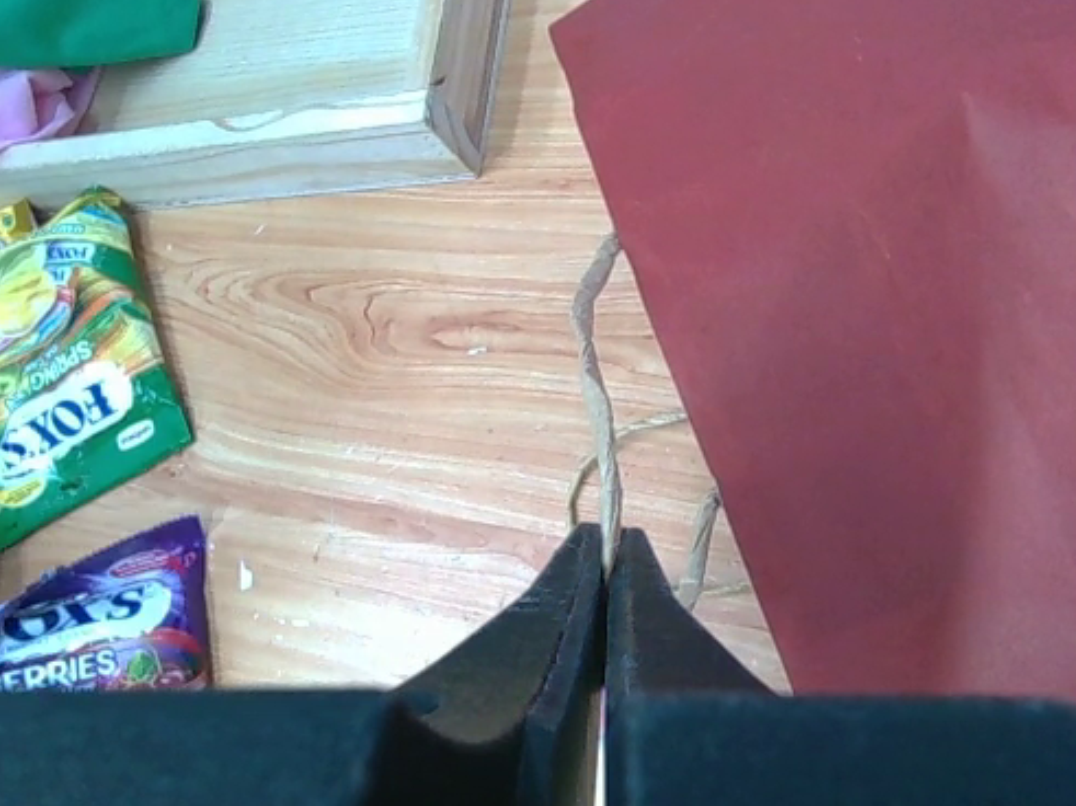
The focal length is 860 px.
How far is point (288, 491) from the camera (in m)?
0.420
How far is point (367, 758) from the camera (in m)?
0.032
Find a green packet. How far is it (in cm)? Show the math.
Pixel: (66, 388)
Edges: (10, 245), (89, 498)
Apparent size = sqrt((89 - 10)^2 + (498 - 245)^2) = 265 px
True size: about 15.2 cm
Distance = focal length * true size / apparent size = 860 * 15.2 / 265 = 49.3 cm
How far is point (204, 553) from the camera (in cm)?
42.6
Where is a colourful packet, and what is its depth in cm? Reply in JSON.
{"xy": [110, 623], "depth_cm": 40.6}
